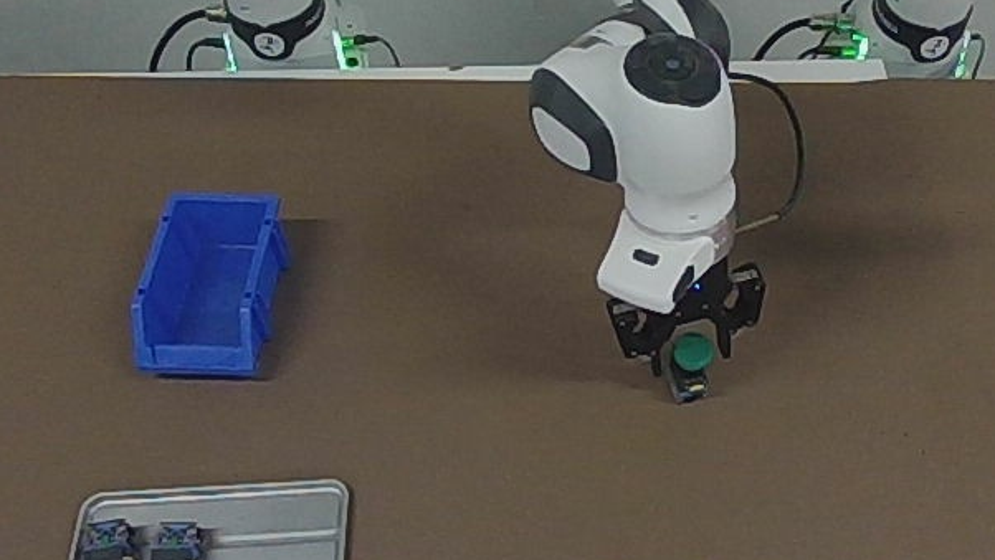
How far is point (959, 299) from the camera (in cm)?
105.8
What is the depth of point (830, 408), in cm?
99.0
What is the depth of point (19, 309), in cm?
103.4
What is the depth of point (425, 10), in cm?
193.6
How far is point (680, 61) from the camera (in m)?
0.71
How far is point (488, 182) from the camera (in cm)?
114.5
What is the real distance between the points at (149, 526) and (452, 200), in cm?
45.3
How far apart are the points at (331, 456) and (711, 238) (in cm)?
41.9
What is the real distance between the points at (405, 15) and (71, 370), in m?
1.13
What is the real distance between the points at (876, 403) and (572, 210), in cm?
38.4
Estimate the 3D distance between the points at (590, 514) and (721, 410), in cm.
16.6
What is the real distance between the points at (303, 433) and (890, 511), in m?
0.55
